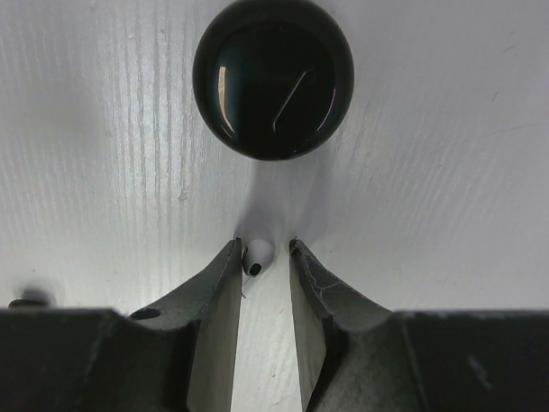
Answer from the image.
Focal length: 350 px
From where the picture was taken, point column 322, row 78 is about 4.0 inches away.
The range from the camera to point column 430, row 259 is 6.1 inches.
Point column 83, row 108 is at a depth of 4.9 inches.
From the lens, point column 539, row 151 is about 5.2 inches away.
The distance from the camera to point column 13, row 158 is 5.2 inches.
